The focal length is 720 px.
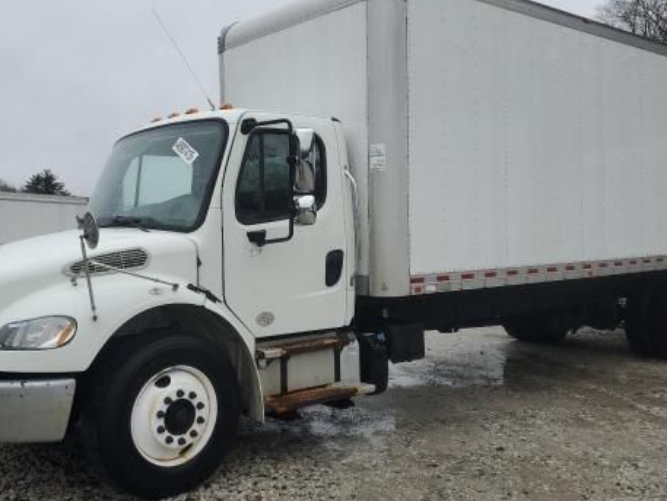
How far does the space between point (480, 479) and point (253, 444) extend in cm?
185

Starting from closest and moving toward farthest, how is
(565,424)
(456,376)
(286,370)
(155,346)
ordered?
(155,346) < (286,370) < (565,424) < (456,376)

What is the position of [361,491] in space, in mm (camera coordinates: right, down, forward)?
(185, 1595, 4811)

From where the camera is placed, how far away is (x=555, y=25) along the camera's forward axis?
695 centimetres

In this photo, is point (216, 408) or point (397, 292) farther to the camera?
point (397, 292)

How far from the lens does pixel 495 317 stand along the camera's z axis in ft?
23.7

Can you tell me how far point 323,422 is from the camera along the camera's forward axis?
21.3 ft

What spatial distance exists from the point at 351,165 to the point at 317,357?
1.53 metres

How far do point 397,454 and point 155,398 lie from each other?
80.6 inches

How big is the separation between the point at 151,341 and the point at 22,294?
807 mm

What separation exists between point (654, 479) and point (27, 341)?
4.21 m

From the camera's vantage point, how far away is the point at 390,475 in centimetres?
510

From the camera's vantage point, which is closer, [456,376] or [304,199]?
[304,199]

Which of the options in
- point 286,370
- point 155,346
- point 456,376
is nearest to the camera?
point 155,346

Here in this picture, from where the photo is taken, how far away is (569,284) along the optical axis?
7.73m

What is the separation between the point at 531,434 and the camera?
19.9ft

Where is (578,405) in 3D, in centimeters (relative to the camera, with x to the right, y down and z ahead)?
(241, 152, 706)

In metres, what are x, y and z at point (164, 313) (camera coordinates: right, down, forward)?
(-1.14, 0.42, 4.85)

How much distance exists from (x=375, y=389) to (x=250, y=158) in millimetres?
2118

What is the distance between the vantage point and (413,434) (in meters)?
6.10

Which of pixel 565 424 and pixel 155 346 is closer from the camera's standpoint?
pixel 155 346

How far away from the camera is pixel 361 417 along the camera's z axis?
668 cm

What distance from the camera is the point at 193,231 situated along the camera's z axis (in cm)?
486
